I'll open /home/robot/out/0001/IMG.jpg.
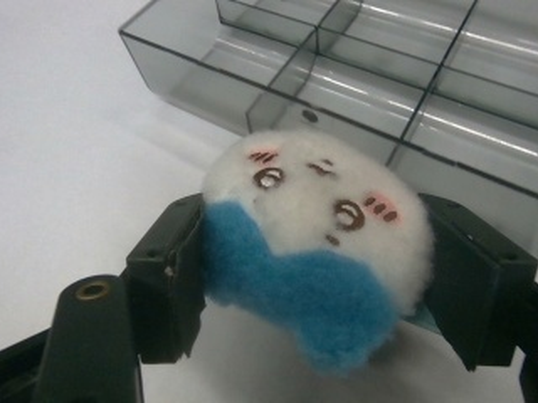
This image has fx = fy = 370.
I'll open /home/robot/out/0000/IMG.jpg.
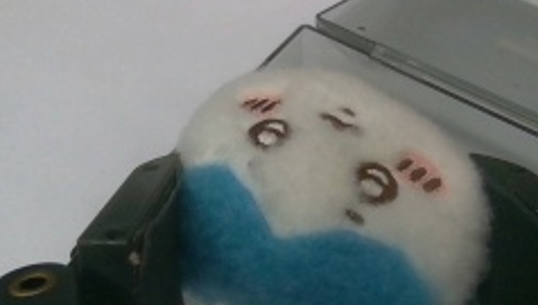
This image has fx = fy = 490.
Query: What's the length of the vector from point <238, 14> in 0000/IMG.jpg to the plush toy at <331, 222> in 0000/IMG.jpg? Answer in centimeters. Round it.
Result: 22
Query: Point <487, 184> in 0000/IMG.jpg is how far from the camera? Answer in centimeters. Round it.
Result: 8
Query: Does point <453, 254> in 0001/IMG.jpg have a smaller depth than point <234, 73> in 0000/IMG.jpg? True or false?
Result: True.
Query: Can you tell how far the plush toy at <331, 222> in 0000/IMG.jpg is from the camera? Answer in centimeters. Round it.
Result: 7
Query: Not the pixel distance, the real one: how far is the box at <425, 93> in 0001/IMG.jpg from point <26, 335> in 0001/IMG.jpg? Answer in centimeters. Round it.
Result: 19
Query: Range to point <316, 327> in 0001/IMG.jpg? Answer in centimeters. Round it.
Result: 7
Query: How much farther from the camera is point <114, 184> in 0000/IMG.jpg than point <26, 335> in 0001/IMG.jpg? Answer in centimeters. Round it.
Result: 7
